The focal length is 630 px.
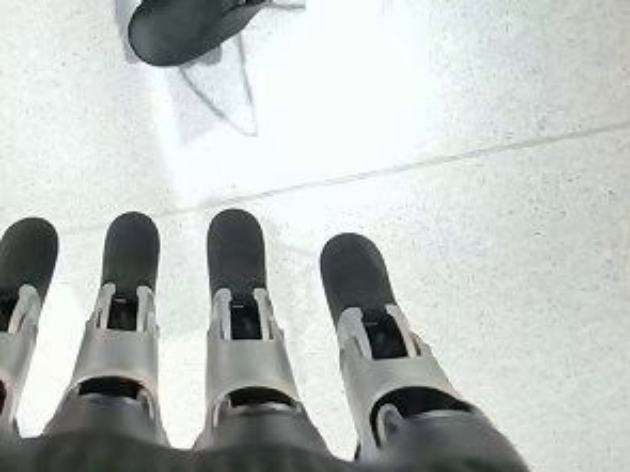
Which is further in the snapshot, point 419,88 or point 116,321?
point 419,88

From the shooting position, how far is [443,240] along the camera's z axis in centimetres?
59.1

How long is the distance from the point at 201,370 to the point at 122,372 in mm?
526

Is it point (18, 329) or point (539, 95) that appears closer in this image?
point (18, 329)

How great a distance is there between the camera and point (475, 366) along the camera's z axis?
0.625m

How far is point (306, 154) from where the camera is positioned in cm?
56.1

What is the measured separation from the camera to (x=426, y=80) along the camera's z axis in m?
0.553

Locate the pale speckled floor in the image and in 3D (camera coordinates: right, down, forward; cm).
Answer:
[613, 48], at (21.4, -14.1, 55.9)

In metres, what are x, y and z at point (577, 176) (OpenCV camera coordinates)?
(0.199, -0.047, 0.583)

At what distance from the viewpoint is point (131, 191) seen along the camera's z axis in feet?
1.822

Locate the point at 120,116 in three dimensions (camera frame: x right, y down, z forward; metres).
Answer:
(-0.166, -0.106, 0.536)

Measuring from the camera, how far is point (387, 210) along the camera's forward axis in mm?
580

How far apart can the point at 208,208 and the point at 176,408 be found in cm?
20.9

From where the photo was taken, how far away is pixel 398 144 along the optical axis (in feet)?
1.856

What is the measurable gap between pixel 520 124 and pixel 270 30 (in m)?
0.211

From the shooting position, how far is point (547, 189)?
1.919 feet

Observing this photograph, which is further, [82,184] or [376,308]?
[82,184]

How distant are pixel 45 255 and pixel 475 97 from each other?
486mm
